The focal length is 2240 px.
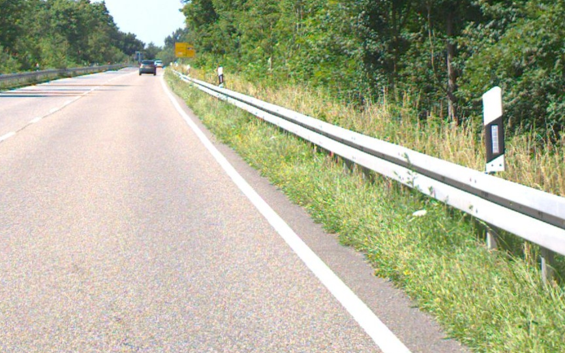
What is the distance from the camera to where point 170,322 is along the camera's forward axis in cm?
1316

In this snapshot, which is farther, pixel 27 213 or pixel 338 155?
pixel 338 155

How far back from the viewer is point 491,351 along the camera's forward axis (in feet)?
37.4

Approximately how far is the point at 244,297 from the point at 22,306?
1.57 meters

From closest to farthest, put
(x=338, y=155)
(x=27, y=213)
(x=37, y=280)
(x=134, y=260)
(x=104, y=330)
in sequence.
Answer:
(x=104, y=330) < (x=37, y=280) < (x=134, y=260) < (x=27, y=213) < (x=338, y=155)

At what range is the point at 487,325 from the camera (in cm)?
1190

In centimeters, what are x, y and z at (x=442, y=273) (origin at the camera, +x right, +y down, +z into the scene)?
(100, 60, 1407)

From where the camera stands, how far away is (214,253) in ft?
59.0

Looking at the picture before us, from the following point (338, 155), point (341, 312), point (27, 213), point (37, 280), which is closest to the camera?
point (341, 312)

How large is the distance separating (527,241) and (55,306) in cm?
347

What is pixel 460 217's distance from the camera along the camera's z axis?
53.7 ft

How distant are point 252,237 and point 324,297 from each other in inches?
193

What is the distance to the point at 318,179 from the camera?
23.8 metres

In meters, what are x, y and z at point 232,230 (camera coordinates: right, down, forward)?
(-0.45, 0.48, 19.98)

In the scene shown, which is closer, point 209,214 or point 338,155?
point 209,214

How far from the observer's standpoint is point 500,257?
14.8 meters

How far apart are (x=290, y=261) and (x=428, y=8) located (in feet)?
111

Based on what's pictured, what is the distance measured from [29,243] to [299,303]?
474 cm

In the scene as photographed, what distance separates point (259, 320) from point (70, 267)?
334cm

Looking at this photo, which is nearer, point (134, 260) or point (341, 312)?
point (341, 312)

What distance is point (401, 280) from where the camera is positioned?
51.0ft

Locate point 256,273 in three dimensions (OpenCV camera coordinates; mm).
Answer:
(-191, 693, 16273)

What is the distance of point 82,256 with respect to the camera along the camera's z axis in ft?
57.0
